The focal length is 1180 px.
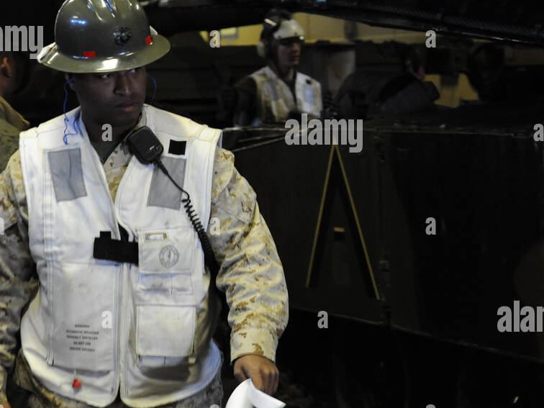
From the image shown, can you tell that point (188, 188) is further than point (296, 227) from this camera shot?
No

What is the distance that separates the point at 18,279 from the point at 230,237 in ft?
1.99

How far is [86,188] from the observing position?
10.2ft

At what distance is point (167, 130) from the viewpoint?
10.4ft

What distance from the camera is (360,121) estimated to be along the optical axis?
5.54 metres

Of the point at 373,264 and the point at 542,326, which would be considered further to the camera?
the point at 373,264

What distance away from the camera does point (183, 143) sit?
3141 millimetres

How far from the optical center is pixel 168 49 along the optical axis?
3.24 meters

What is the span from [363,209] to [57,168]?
252 centimetres

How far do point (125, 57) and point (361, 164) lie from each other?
2449 millimetres

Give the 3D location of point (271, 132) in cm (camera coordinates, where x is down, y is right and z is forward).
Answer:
(-37, 0, 602)

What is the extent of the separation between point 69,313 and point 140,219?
0.31 metres

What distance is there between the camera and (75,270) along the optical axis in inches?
122

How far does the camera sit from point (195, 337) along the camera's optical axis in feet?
10.2

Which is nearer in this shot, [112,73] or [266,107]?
[112,73]

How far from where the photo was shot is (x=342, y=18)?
19.1 feet

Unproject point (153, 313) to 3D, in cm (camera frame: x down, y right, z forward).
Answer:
(28, -30, 305)

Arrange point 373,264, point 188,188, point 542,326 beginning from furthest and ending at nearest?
point 373,264, point 542,326, point 188,188

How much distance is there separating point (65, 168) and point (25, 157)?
0.41 feet

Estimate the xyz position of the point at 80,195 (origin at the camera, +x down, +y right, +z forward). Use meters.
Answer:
(-0.02, -0.50, 3.12)

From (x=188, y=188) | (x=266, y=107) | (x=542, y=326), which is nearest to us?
(x=188, y=188)

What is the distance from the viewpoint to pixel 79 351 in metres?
3.09

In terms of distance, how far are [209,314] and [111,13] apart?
2.79 feet
